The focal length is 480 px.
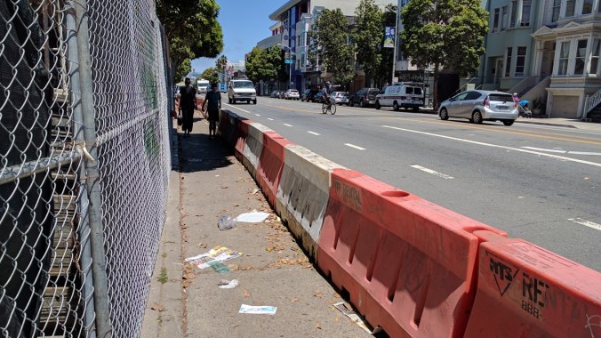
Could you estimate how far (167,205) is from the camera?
7.39 meters

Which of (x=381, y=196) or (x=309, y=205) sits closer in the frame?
(x=381, y=196)

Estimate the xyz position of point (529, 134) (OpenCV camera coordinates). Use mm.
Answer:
(7742, -1157, 16260)

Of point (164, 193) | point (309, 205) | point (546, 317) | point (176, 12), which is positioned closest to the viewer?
point (546, 317)

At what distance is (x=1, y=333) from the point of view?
1.90 metres

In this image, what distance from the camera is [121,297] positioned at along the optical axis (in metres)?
3.02

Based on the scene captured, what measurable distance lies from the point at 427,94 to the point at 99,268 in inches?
1692

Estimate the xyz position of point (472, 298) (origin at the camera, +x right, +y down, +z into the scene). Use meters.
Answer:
(0.96, 0.72, 2.68)

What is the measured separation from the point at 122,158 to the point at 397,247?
2022 mm

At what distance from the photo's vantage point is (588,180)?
8483 millimetres

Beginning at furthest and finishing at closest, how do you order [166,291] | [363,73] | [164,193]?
[363,73]
[164,193]
[166,291]

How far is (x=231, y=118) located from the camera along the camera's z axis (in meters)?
13.7

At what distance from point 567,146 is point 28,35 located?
13.8m

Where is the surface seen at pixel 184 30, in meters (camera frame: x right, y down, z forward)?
(-4.55, -5.42, 19.01)

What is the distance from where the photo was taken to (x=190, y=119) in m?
15.9

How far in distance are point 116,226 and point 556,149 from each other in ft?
39.1

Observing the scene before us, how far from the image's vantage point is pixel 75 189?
2499 mm

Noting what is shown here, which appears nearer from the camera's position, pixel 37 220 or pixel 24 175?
pixel 24 175

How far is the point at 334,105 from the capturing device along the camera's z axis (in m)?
28.2

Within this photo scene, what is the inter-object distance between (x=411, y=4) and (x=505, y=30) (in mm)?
7000

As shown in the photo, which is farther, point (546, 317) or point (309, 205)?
point (309, 205)

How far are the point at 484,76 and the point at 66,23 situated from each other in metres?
38.9

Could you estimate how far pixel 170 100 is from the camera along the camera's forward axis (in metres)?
13.9
